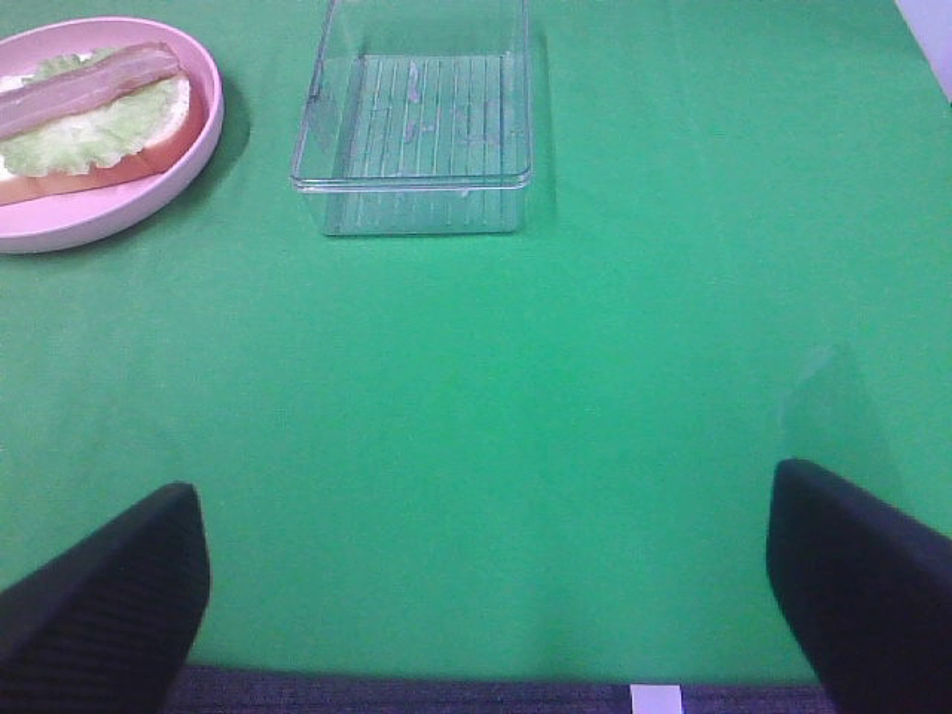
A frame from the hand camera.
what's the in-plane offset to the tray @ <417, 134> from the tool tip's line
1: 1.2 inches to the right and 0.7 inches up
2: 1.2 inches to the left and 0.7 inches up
2
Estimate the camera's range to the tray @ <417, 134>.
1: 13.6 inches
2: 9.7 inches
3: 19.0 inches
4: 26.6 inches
3
